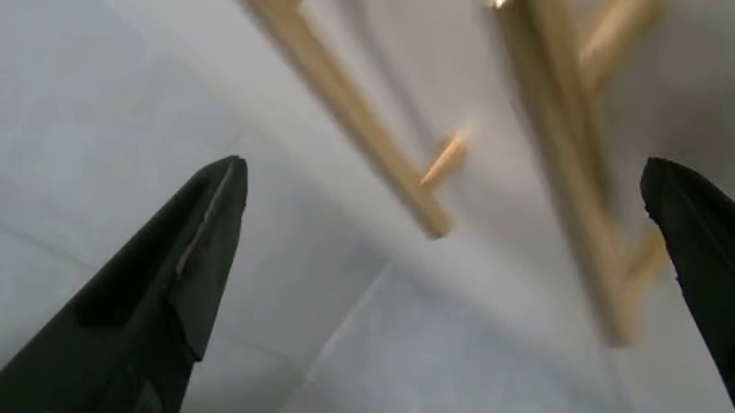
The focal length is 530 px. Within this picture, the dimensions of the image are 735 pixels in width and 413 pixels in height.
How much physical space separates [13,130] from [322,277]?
435 millimetres

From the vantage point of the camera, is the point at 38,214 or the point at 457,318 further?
the point at 457,318

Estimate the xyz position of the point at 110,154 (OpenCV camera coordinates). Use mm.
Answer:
(-234, -48, 507)

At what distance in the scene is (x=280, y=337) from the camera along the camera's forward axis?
784 millimetres

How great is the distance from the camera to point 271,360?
0.792 metres

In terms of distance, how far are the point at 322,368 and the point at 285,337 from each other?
101 millimetres

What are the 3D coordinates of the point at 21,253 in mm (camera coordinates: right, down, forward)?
(-308, 41, 503)

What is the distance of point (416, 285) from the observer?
2.746 feet

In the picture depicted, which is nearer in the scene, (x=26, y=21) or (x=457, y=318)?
(x=26, y=21)

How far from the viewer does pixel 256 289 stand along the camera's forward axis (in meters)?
0.709

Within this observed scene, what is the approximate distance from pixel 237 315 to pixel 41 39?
0.398 meters

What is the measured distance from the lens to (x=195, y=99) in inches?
20.89

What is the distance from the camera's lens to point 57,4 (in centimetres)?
42.4

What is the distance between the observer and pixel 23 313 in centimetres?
53.1

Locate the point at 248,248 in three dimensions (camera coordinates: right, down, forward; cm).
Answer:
(-14.5, 5.1, 67.3)

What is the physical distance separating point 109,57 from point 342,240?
0.401 m

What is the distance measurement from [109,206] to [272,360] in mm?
363

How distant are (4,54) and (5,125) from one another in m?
0.058

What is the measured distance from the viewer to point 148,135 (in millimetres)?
519

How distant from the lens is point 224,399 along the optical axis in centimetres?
76.6
